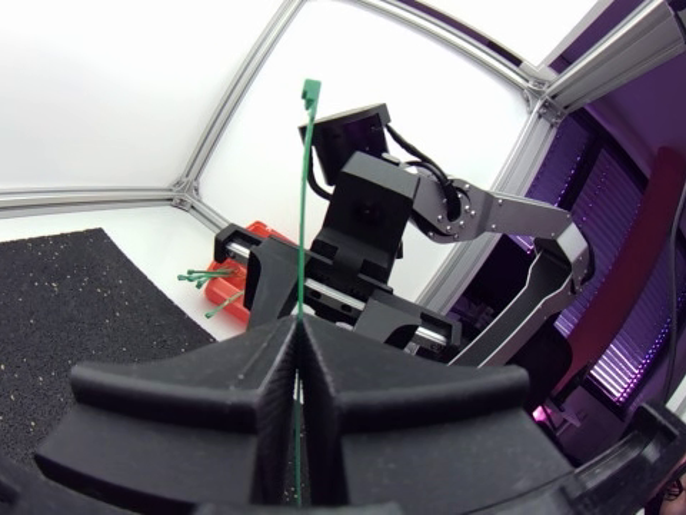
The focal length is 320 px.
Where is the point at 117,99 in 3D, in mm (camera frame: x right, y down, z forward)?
(-435, -308, 467)

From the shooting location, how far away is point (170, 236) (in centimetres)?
66.0

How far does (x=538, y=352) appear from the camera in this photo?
1.24m

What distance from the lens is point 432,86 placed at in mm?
699

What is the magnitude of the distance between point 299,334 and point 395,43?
0.83 m

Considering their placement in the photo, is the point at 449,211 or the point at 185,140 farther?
the point at 185,140

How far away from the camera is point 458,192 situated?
0.26 meters

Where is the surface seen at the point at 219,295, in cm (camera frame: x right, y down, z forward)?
(-20.6, 6.6, 51.6)

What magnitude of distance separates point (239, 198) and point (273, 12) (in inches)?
21.35

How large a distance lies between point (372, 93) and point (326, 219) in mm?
663

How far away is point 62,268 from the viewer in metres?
0.34

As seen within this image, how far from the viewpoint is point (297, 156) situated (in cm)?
79.0

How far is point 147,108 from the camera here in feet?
1.83

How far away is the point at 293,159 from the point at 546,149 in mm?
644

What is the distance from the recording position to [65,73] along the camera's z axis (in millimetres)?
319

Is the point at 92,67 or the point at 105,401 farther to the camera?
the point at 92,67

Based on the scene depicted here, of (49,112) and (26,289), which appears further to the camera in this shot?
(49,112)
